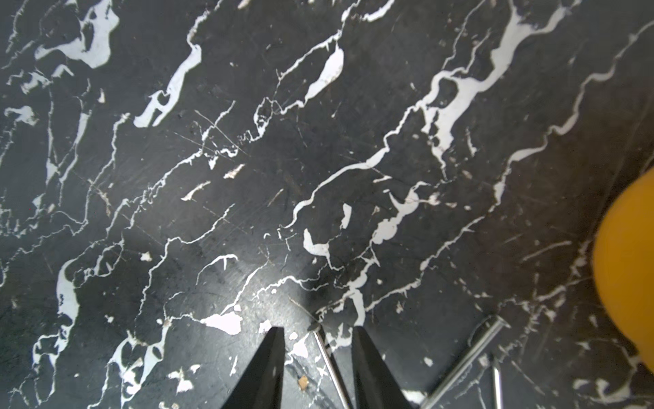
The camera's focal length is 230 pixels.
The distance from the fingertips to the nail at pixel (329,362) is 3.2cm.
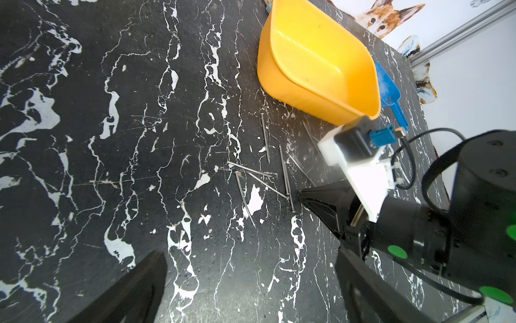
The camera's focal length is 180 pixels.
The distance from the fingertips to the box at pixel (318,61) is 39.1cm.
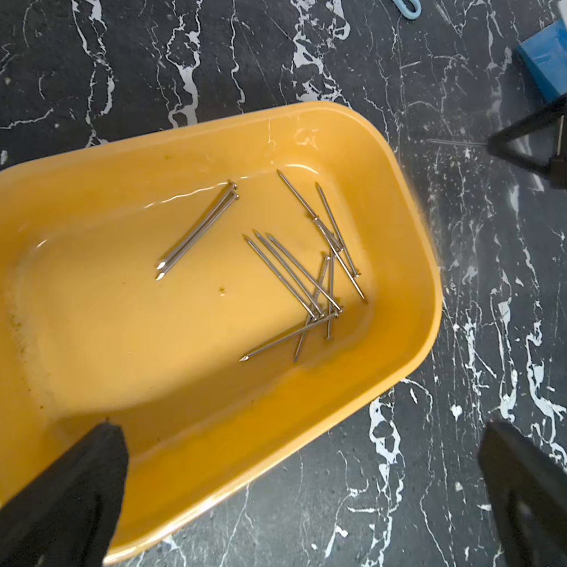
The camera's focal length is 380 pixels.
The distance from the fingertips to the storage box at pixel (105,321) is 17.1cm.
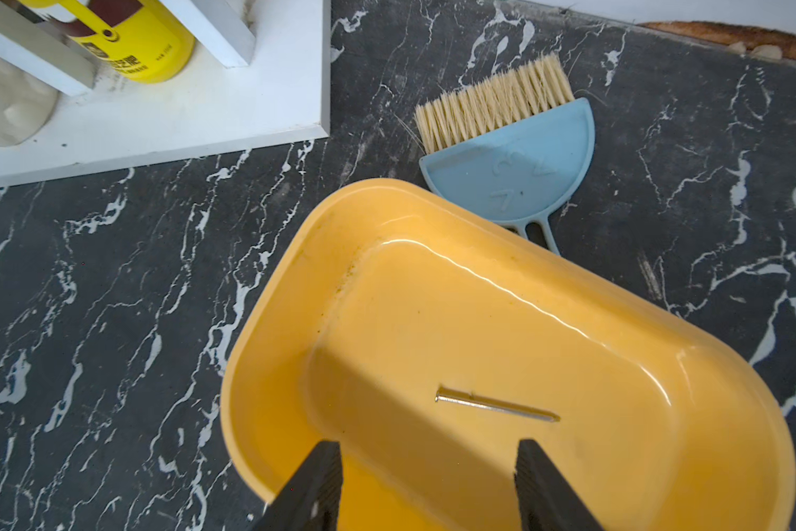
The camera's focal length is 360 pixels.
The distance from the fingertips to the storage box at pixel (276,286) is 13.4cm.
